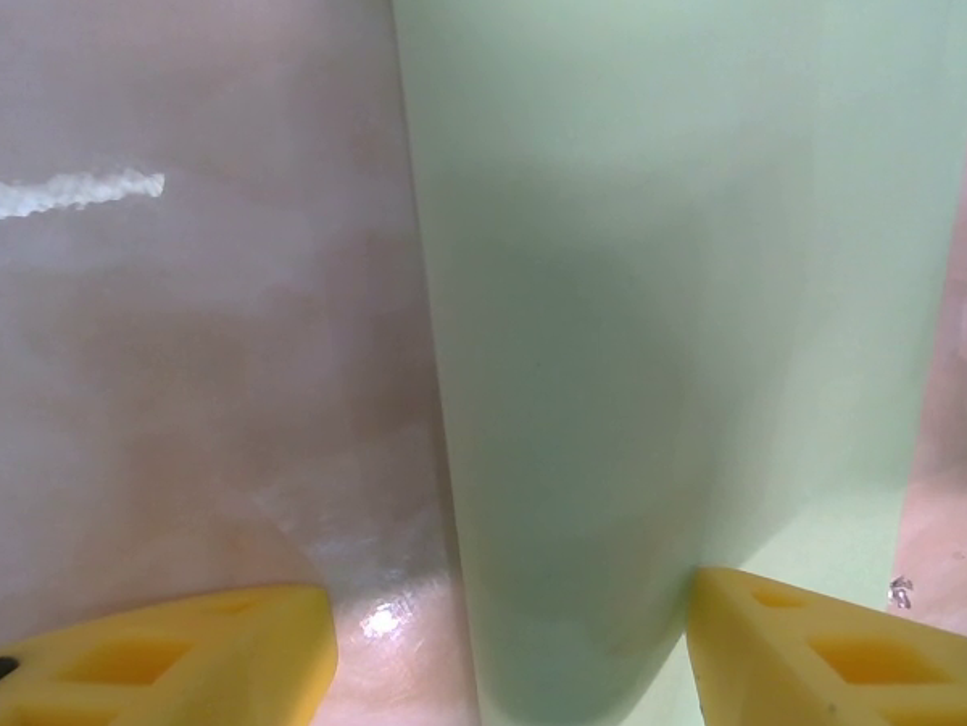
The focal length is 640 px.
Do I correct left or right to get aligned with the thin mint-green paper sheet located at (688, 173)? right
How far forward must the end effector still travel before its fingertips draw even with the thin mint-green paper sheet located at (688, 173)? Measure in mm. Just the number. 13
